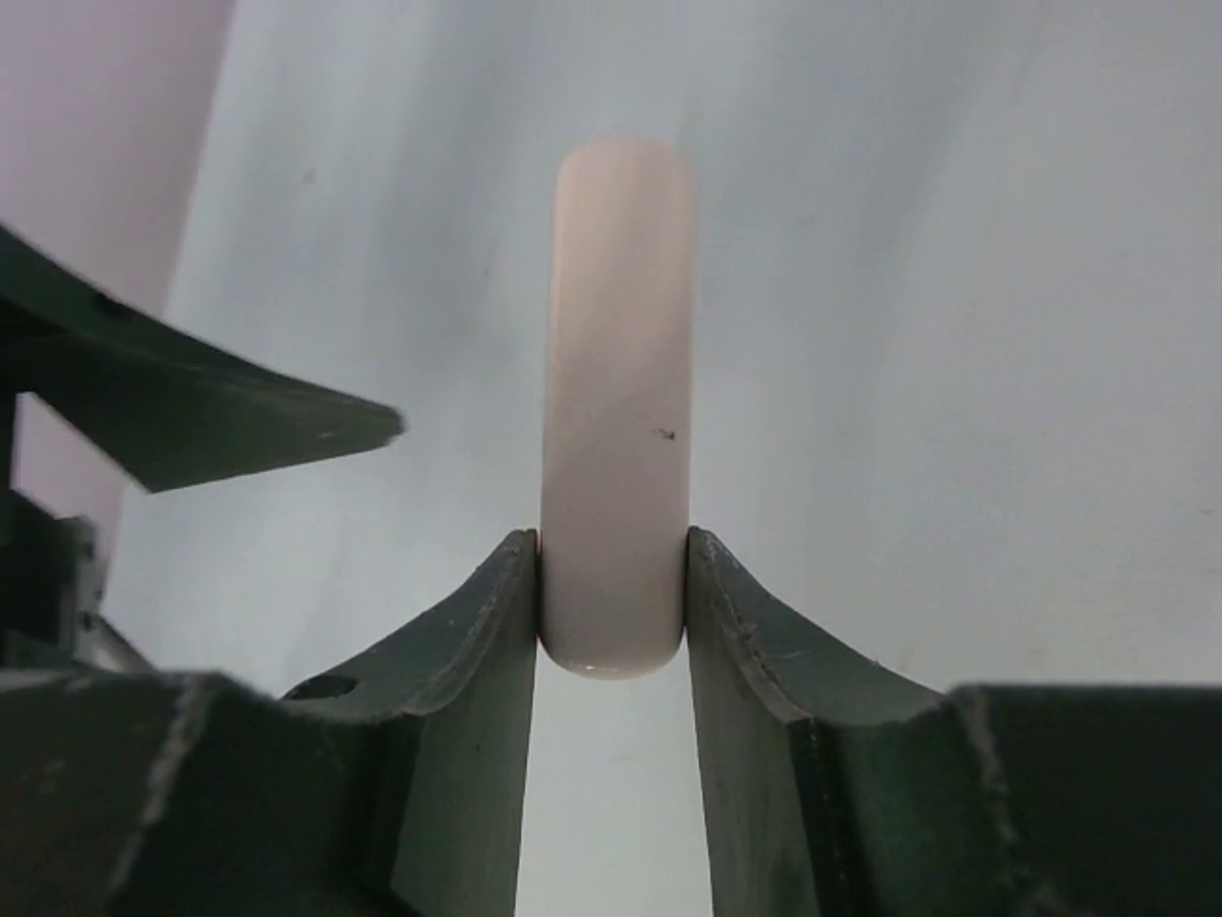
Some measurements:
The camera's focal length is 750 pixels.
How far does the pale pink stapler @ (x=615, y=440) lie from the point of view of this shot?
139 millimetres.
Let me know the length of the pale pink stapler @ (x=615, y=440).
101 millimetres.
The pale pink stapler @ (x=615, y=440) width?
28 millimetres.
